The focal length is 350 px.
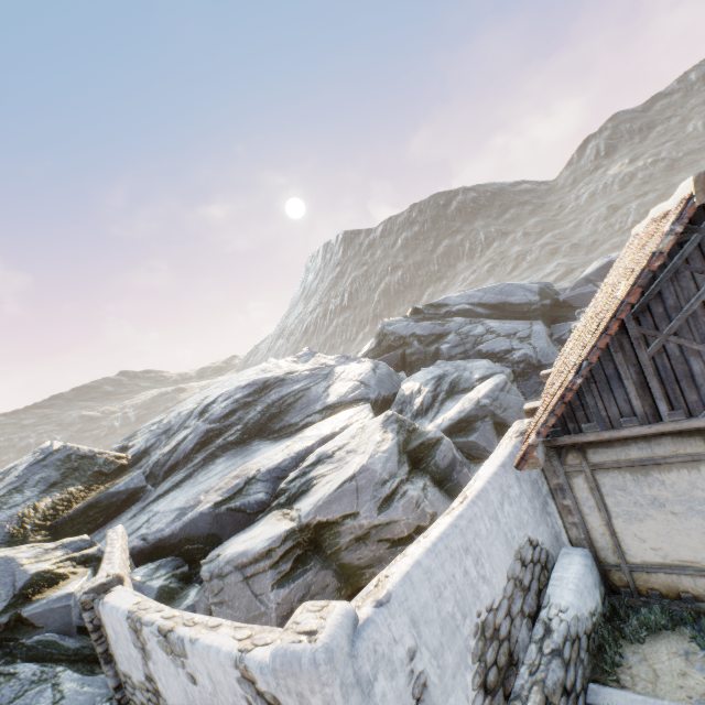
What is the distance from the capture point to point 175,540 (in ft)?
35.9

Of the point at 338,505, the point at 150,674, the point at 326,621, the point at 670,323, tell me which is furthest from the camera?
the point at 338,505

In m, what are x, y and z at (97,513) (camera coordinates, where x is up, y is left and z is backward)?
(-6.29, 9.94, -13.74)

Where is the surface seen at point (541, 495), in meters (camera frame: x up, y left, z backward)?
(-2.63, -3.48, -6.50)

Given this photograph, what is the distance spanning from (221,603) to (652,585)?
8.47m

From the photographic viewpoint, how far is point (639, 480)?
5.50 m

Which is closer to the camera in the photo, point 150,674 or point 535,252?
point 150,674

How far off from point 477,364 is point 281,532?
1334 centimetres

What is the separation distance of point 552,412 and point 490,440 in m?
9.02

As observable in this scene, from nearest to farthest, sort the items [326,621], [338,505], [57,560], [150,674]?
[326,621], [150,674], [338,505], [57,560]

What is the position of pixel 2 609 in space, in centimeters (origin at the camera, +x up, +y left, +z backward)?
(-575, 781, -788)

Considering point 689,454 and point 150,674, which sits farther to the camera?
point 150,674

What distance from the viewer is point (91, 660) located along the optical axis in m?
7.90

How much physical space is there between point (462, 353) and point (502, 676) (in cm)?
1775

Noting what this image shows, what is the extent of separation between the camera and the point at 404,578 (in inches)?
157

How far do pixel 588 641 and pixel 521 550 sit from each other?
4.84 feet

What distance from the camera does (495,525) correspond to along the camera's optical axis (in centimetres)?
533

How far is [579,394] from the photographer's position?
216 inches

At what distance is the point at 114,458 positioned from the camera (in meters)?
17.0

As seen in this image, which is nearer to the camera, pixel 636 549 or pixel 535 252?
pixel 636 549

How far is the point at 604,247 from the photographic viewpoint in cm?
5534

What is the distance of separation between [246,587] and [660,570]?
25.5 ft

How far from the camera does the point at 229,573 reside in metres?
8.27
